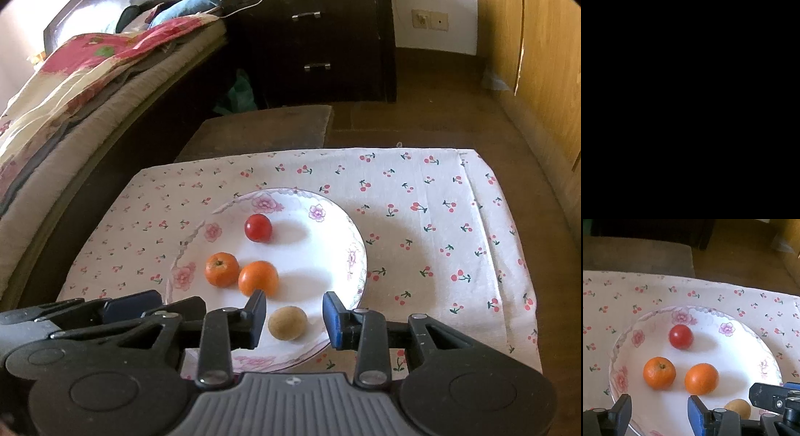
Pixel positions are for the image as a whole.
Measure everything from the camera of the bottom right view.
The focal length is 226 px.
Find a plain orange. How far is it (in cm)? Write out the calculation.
Position in the image: (701, 379)
Edges: (684, 379), (719, 379)
Span in the image = 719 − 684 = 35 px
Actual span ≈ 3.4 cm
Distance = focal length × actual span / span in the image = 226 × 3.4 / 35 = 22.0 cm
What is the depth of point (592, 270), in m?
0.35
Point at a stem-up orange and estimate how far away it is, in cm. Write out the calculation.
Position in the image: (659, 372)
Edges: (647, 361), (670, 385)
Span in the image = √((670 − 647)² + (385 − 361)²) = 33 px
Actual span ≈ 3.4 cm
Distance = focal length × actual span / span in the image = 226 × 3.4 / 33 = 23.3 cm
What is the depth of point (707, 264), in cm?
90.7
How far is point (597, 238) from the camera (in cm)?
44.8
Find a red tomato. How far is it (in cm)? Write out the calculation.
Position in the image: (681, 336)
Edges: (671, 329), (690, 345)
Span in the image = √((690 − 671)² + (345 − 329)²) = 25 px
Actual span ≈ 2.9 cm
Distance = focal length × actual span / span in the image = 226 × 2.9 / 25 = 26.2 cm
